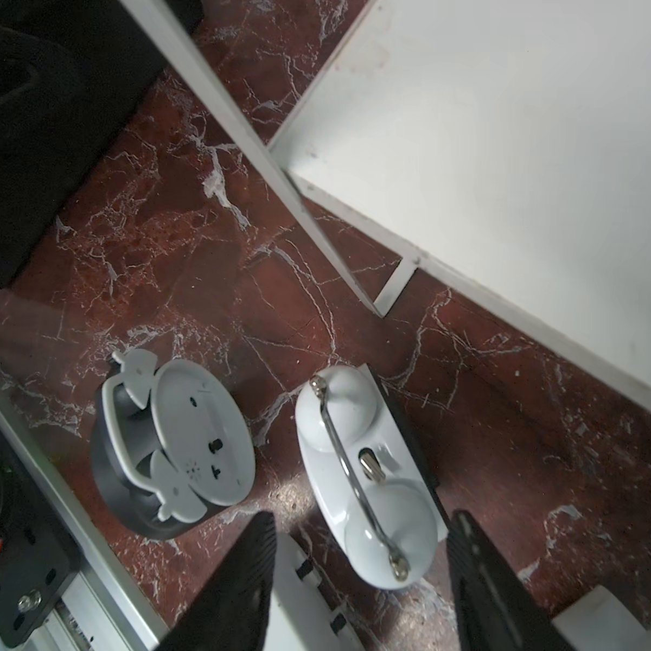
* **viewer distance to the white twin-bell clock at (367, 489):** 14.3 cm
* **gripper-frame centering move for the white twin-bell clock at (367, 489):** right: 0.2 cm and down: 3.1 cm
